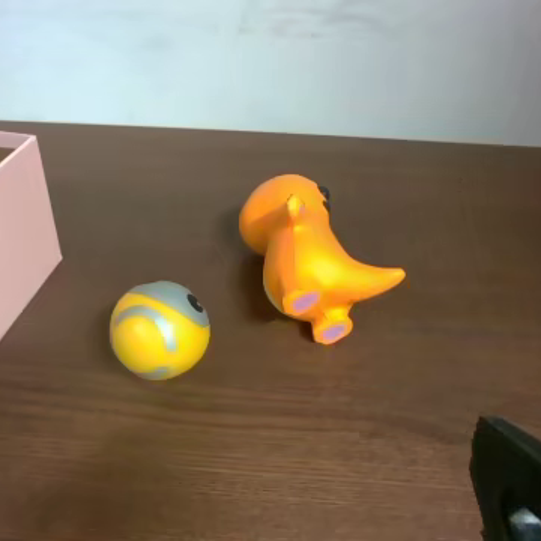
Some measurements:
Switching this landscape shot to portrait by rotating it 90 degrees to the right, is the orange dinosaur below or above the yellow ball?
Below
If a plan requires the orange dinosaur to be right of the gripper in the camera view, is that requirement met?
Yes
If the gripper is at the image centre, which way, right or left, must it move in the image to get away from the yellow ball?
Right
